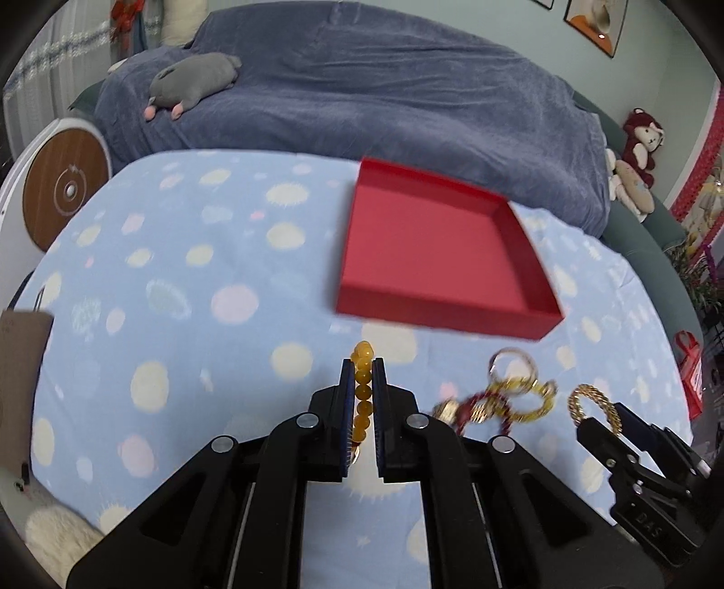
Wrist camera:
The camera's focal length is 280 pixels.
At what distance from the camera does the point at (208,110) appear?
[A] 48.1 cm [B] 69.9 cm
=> B
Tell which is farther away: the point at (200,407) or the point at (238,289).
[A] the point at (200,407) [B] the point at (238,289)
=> B
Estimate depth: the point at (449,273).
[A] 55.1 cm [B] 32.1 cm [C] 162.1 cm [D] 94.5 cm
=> B
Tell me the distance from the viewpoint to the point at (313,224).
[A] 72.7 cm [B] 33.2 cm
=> B
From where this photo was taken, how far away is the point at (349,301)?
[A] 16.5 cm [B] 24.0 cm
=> B
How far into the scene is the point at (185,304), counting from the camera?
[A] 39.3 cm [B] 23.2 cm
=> B
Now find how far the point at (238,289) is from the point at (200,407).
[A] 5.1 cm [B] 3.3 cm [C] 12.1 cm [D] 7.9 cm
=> C
